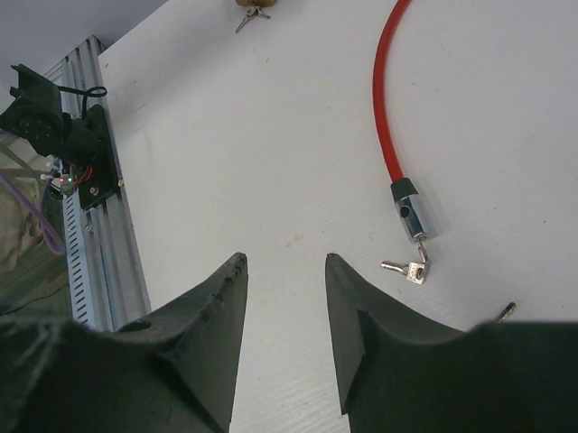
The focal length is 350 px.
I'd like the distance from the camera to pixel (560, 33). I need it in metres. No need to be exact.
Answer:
0.34 metres.
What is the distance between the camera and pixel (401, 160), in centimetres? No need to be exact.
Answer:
36 centimetres.
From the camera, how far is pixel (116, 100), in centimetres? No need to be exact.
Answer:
60 centimetres.
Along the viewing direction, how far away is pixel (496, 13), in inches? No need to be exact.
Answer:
15 inches.
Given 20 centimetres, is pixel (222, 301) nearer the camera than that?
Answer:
Yes.
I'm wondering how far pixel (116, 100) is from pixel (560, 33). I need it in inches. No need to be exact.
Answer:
24 inches.
